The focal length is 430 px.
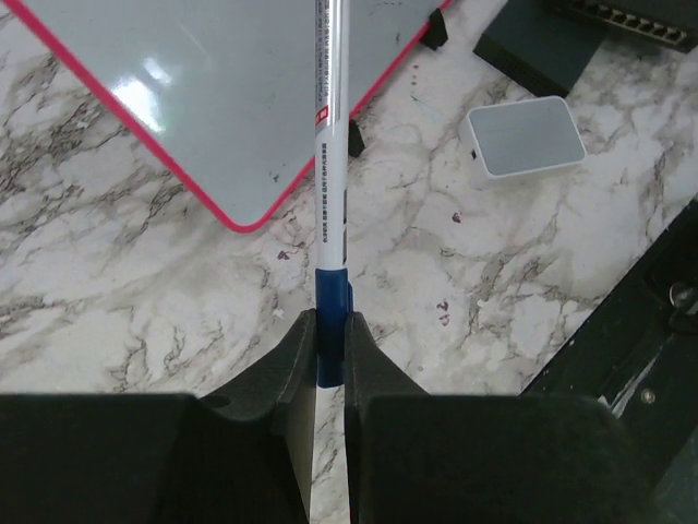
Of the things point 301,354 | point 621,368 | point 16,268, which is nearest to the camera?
point 301,354

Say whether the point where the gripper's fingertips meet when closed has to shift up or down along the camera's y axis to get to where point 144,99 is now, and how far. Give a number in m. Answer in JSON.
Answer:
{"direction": "up", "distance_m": 0.110}

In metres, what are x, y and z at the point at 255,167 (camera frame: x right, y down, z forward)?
(-0.069, -0.071, 0.305)

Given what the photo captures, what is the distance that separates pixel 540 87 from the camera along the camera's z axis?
40.7 centimetres

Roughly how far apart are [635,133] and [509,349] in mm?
266

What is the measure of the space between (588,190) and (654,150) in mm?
95

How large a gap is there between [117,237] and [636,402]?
1.440 ft

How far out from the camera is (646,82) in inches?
17.49

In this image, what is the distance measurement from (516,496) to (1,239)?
395 mm

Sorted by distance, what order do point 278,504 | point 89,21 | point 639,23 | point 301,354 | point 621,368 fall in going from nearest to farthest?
point 278,504 < point 301,354 < point 89,21 < point 621,368 < point 639,23

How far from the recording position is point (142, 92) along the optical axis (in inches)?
9.03

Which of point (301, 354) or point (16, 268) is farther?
point (16, 268)

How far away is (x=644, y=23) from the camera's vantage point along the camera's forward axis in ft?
1.335

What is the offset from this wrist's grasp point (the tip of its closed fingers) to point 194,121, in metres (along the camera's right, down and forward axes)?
(-0.089, -0.107, 0.109)

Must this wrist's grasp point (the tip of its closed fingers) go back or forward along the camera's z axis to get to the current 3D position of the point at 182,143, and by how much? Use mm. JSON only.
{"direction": "forward", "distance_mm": 108}

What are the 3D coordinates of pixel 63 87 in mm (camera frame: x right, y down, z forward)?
(-239, -148, 350)

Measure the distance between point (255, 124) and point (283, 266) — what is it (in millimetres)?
109

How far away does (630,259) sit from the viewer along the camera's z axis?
0.388m

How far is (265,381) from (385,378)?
0.079 feet

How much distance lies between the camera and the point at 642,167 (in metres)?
0.416

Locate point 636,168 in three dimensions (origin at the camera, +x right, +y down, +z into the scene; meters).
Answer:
(0.278, -0.097, 0.415)

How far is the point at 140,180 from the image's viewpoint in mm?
340

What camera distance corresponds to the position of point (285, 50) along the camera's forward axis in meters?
0.287

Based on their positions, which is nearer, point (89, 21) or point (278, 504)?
point (278, 504)

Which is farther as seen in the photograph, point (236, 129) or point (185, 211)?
point (185, 211)

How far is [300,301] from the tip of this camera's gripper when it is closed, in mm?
189

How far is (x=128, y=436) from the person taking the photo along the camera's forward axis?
0.032 m
